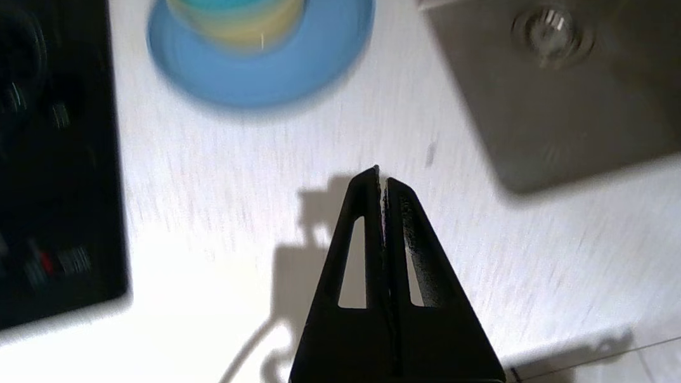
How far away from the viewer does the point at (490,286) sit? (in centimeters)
Approximately 29.8 cm.
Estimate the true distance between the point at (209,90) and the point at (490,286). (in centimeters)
approx 28.4 cm
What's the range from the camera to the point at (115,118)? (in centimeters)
Somewhere near 37.2 cm.
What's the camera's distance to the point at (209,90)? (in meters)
0.372 m from the camera.
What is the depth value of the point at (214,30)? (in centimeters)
It's roughly 33.5 cm from the lens.
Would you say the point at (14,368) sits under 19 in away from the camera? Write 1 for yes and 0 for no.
1
